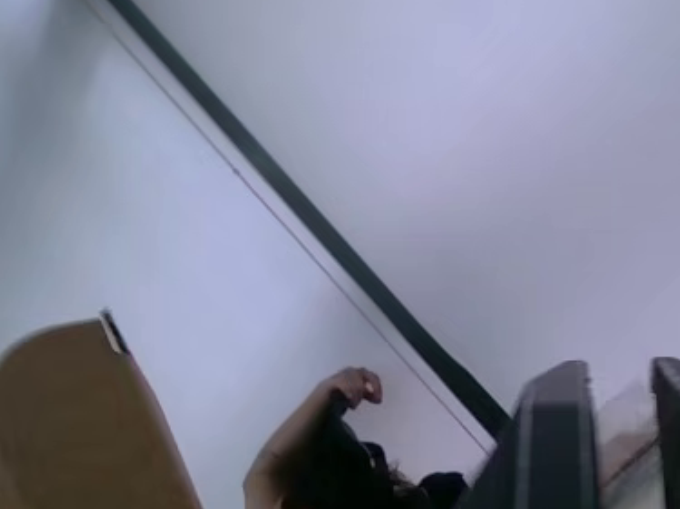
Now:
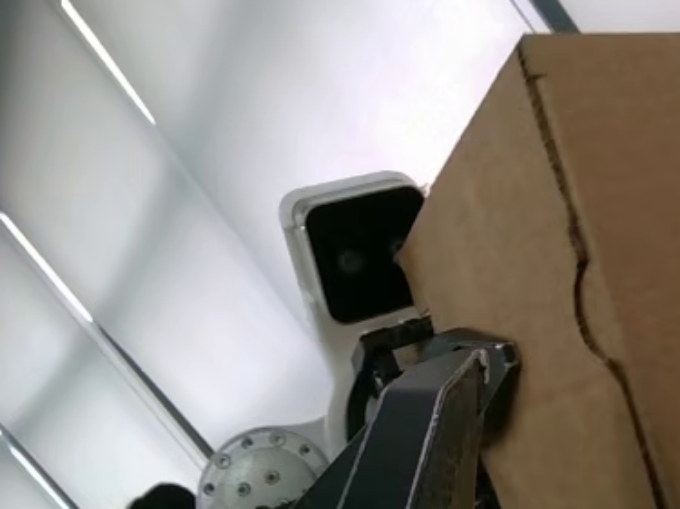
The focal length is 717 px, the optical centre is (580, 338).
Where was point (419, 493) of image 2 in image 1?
on the gripper
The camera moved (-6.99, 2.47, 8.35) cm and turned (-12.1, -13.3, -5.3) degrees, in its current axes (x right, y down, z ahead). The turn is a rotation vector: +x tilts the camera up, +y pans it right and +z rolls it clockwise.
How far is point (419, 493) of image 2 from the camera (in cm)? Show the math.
Same point in image 1: it moves with the camera, so can't triangulate
Estimated depth ≈ 6.6 cm
